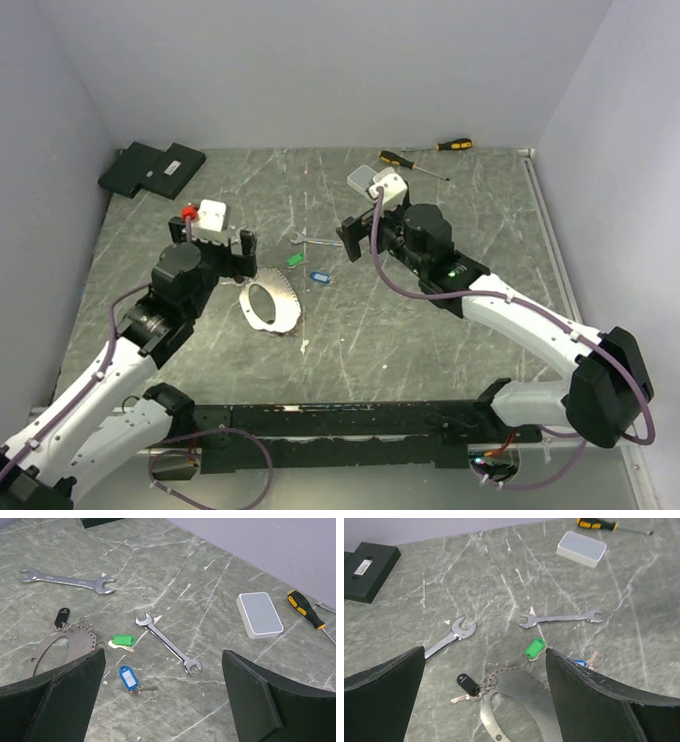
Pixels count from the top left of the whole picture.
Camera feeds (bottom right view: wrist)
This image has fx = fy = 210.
Tell me whether the black-tagged key near (467,684) is left or right of the end effector.
Left
After going 200 millimetres forward, am I still short of the green-tagged key near (535,649)? Reply YES or NO.
NO
What advance is still needed to bring the fingertips level with the black-tagged key near (467,684)? A rough figure will do.
72 millimetres
